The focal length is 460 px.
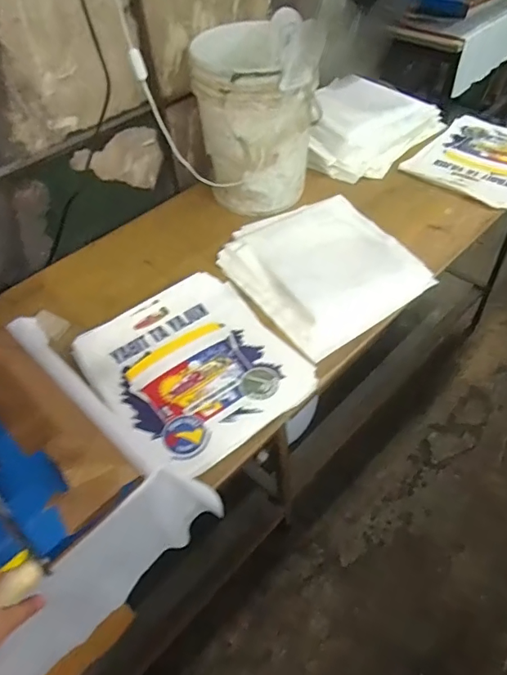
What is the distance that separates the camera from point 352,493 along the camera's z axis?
1518mm

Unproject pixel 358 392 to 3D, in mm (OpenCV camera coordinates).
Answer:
(398, 209, 1736)

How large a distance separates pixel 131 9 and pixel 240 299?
2.286 ft

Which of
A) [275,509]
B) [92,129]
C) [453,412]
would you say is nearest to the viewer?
[92,129]

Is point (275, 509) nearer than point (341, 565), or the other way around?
point (275, 509)

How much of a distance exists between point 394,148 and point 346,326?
2.307ft

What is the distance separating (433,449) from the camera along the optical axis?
5.198 ft

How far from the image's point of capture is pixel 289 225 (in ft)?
3.726

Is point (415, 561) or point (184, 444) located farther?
point (415, 561)

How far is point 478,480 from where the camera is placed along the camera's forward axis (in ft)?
4.794

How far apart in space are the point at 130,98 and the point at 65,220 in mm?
346

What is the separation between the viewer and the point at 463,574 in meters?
1.311

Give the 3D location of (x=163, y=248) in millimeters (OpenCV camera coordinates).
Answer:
(-232, -229, 1186)

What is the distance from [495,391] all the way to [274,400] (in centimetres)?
120.7

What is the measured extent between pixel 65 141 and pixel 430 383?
4.858 feet

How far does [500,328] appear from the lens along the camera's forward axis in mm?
1950

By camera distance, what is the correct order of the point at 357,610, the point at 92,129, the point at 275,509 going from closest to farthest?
the point at 92,129 → the point at 275,509 → the point at 357,610

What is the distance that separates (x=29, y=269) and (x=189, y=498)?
30.72 inches

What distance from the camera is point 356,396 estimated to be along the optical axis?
1.735m

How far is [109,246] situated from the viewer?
1.184m

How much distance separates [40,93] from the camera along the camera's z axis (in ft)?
3.295

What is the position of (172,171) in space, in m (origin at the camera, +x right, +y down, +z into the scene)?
(-0.237, -0.490, 1.350)

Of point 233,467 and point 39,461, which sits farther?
point 233,467
